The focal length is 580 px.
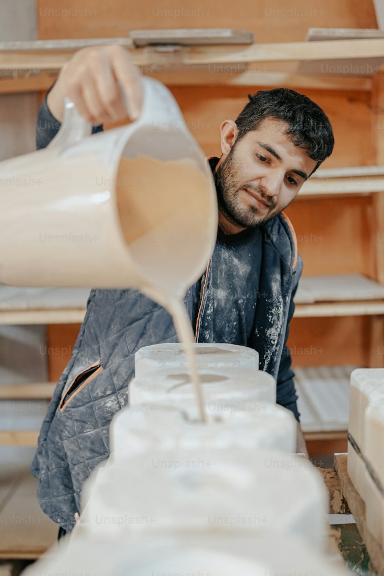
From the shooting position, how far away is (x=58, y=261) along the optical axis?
2.26ft

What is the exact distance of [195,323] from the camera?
1.30 meters

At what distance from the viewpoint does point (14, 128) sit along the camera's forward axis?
7.57 feet

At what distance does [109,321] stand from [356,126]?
1.49 m

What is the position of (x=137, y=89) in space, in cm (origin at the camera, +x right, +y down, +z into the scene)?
(-7, -25, 75)

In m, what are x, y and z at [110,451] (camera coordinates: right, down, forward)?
(-0.17, 0.34, 1.20)

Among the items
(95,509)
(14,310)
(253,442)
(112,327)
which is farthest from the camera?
(14,310)

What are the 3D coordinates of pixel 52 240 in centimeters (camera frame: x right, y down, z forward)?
(-16, -5, 67)

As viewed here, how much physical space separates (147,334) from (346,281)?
1147 millimetres

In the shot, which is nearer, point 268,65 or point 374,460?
point 374,460

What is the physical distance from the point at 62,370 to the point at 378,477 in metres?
1.84

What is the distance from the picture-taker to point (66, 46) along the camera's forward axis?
5.70 ft

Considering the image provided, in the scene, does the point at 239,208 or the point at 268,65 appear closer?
the point at 239,208

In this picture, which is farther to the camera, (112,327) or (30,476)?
(30,476)

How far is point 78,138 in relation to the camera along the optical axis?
2.32ft

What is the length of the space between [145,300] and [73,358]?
0.23 metres

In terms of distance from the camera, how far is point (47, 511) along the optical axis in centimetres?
133

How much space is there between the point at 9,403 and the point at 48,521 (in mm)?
562

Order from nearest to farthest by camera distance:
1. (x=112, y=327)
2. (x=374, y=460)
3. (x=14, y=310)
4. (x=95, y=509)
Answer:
(x=95, y=509) → (x=374, y=460) → (x=112, y=327) → (x=14, y=310)

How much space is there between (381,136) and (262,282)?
1141 mm

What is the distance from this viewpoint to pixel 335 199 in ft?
7.66

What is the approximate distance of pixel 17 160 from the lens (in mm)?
722

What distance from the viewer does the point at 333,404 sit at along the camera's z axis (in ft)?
6.33
